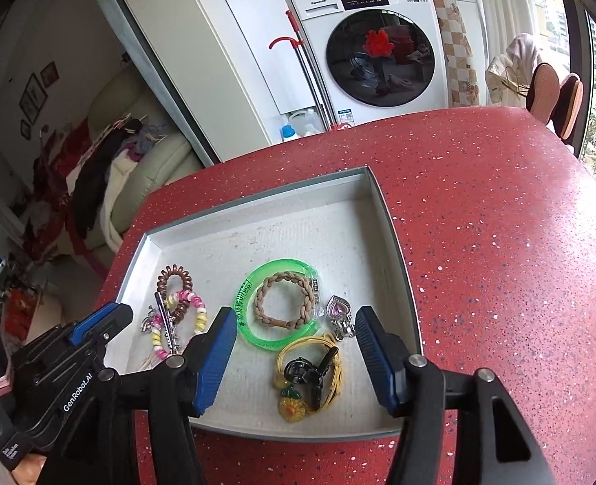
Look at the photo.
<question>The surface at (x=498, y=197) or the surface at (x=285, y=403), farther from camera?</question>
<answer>surface at (x=498, y=197)</answer>
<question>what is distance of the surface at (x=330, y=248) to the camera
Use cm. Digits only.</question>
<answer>21.7</answer>
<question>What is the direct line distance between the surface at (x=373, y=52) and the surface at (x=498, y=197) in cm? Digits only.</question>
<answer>101.2</answer>
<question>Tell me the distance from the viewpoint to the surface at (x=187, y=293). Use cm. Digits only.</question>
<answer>21.6</answer>
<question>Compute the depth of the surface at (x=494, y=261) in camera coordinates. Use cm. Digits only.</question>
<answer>15.5</answer>
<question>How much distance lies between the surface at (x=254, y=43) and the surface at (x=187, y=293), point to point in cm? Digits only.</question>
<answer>116.7</answer>
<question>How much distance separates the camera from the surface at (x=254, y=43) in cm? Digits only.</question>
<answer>86.9</answer>
